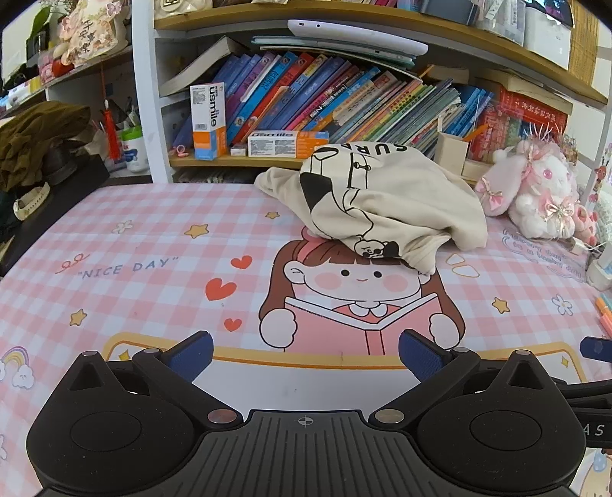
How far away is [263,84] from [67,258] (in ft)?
1.460

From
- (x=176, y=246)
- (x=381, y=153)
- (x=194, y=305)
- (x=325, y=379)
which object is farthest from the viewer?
(x=381, y=153)

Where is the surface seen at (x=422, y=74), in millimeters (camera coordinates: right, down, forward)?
(210, -342, 408)

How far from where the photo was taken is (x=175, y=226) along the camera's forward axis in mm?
378

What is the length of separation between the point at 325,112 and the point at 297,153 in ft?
0.323

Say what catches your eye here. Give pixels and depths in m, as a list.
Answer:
- crumpled cream shirt [386, 199]: 0.290 m

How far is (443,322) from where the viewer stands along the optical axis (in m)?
0.256

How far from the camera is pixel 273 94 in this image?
460 millimetres

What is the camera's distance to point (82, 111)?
1.429ft

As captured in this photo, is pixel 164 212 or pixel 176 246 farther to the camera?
pixel 164 212

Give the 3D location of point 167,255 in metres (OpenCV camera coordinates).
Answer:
(-0.172, -0.008, 0.324)

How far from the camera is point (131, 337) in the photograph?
0.228m

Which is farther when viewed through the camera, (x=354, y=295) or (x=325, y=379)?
(x=354, y=295)

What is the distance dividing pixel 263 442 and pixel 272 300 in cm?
22.6

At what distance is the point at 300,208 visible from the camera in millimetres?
378

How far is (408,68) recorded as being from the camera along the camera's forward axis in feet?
1.246

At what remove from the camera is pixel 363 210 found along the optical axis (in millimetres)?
297

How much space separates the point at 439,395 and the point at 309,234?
307mm
